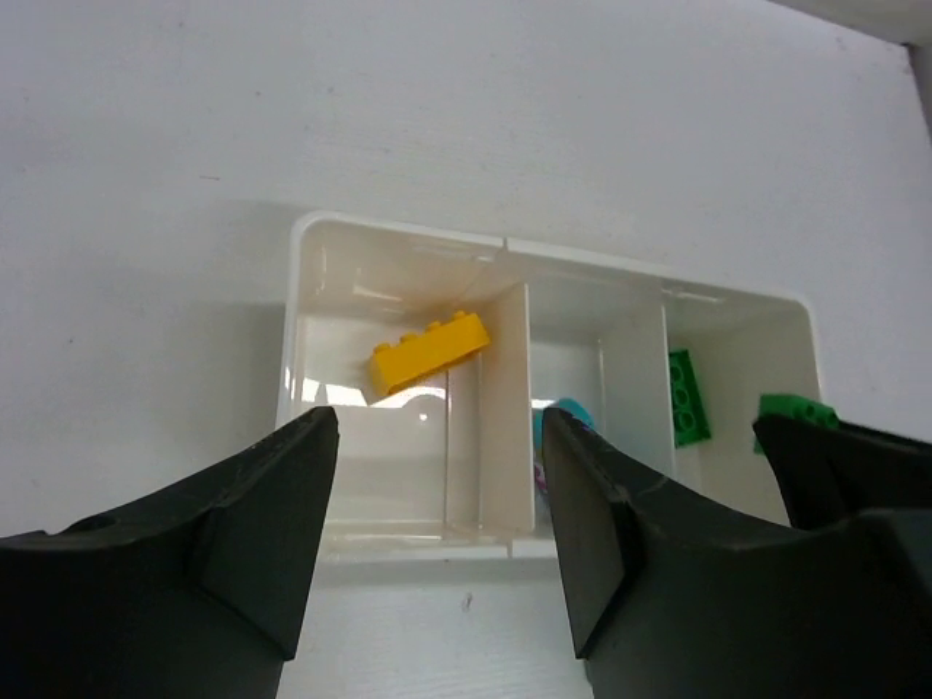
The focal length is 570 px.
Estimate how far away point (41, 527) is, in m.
0.256
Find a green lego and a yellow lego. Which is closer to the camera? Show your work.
Green lego: at (688, 396), depth ≈ 38.0 cm
Yellow lego: at (425, 351), depth ≈ 30.3 cm
Comparison: 30.3 < 38.0
Answer: yellow lego
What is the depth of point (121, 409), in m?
0.278
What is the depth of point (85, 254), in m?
0.288
